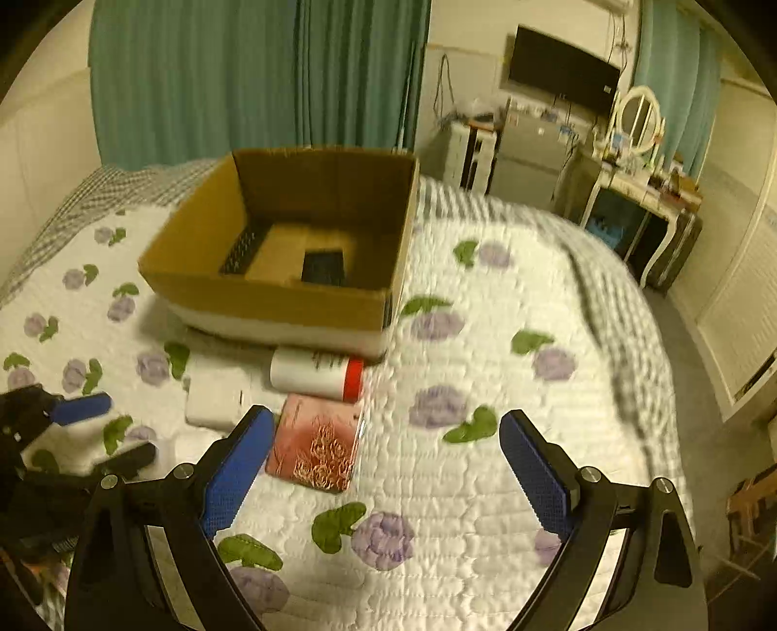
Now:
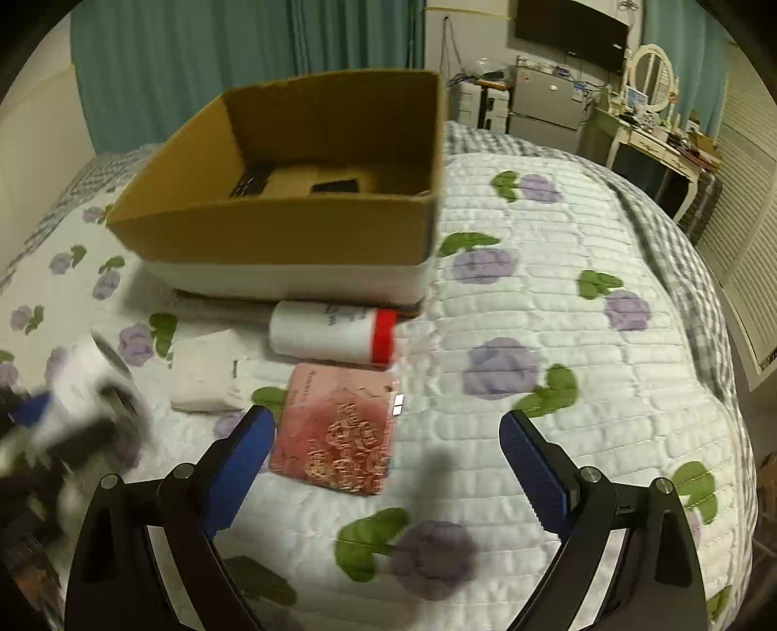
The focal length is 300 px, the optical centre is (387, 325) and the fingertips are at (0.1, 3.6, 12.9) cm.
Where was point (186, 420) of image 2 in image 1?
[197, 432]
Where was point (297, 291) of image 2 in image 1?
[291, 340]
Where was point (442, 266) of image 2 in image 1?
[403, 324]
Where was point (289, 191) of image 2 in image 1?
[286, 260]
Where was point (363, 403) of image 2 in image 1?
[336, 426]
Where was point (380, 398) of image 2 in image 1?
[350, 424]
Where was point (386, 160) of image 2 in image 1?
[367, 228]
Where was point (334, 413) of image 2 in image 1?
[315, 432]
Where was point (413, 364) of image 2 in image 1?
[375, 400]
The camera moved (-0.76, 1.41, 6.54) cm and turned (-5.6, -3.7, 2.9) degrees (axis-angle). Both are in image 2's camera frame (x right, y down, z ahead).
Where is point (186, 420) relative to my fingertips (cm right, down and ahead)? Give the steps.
In image 1: (197, 432)
Lens distortion: significant, but it mostly cancels in the depth
With the camera's turn undone = (197, 432) rotated by (5.6, 3.7, -2.9) degrees = (233, 405)
Parallax in x = 233 - 186 = 47 px
Pixels from centre = 233 - 387 = -154 px
Depth = (focal length · move right - pixels from centre · move ahead) / parallax = (300 · (-0.76) - (-154) · 6.54) / 47 = (-228 - (-1007.16)) / 47 = 779.16 / 47 = 16.6 cm
Right of the camera ≈ -14.0 cm
Down from the camera ≈ 6.5 cm
From the fingertips = (right, down, depth) - fingertips = (-14.0, 6.5, 16.6) - (0.1, 3.6, 12.9) = (-14.1, 2.9, 3.7) cm
If I closed now, would that point be between the fingertips? no
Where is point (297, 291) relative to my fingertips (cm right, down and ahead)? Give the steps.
In image 1: (291, 340)
Lens distortion: too large to triangulate
Depth by eye ≈ 17.6 cm
Right of the camera ≈ -5.5 cm
Down from the camera ≈ -2.1 cm
From the fingertips = (right, down, depth) - fingertips = (-5.5, -2.1, 17.6) - (0.1, 3.6, 12.9) = (-5.6, -5.7, 4.7) cm
If I closed now, would that point be between the fingertips? no
